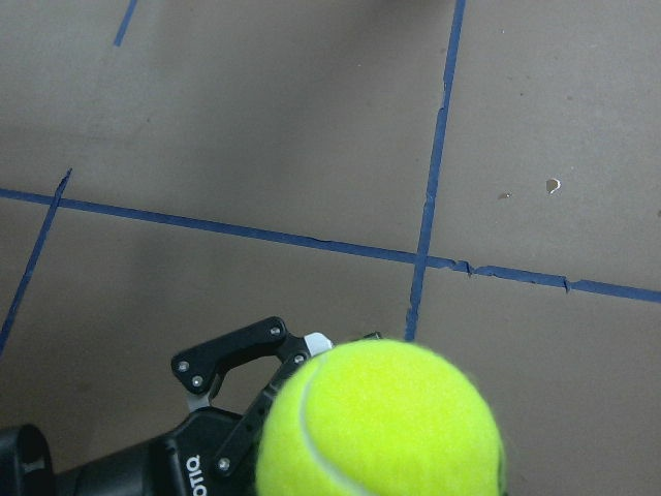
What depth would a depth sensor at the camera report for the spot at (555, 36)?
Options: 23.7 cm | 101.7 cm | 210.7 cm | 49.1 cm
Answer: 49.1 cm
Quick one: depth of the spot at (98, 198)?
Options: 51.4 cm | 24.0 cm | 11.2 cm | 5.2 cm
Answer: 51.4 cm
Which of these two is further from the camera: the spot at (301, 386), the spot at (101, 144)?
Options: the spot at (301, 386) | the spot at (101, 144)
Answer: the spot at (101, 144)
